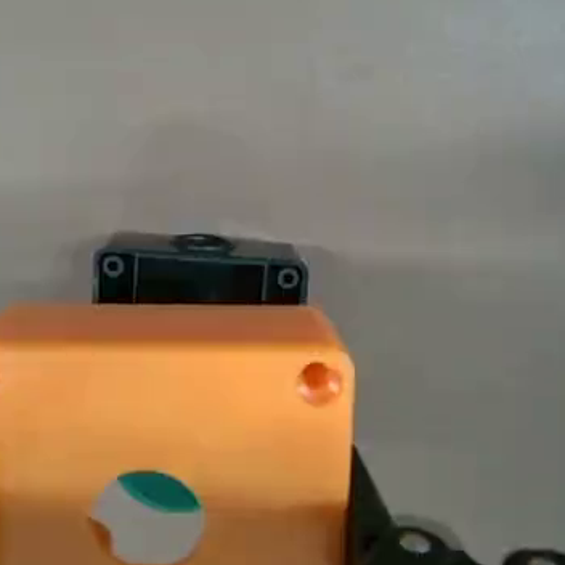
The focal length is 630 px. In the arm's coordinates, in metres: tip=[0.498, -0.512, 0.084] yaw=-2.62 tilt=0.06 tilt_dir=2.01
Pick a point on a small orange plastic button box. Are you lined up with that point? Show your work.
Small orange plastic button box: pixel (203, 416)
Where the gripper would land: (164, 459)
Error right in the picture ≈ 0.010 m
Error up in the picture ≈ 0.029 m
Picture right, in the arm's axes = (cos(yaw), sin(yaw)) = (cos(-2.62), sin(-2.62)) = (-0.867, -0.498)
Picture up, in the arm's axes = (-sin(yaw), cos(yaw)) = (0.498, -0.867)
Move = error right × picture right + error up × picture up = 0.010 × (-0.867, -0.498) + 0.029 × (0.498, -0.867) = (0.006, -0.030) m
Target = tip + move = (0.498, -0.512) + (0.006, -0.030) = (0.504, -0.542) m
Length of the move = √(0.006² + (-0.030)²) = 0.031 m
Lined up (within 0.02 m)? 0.031 ≥ 0.02, so no
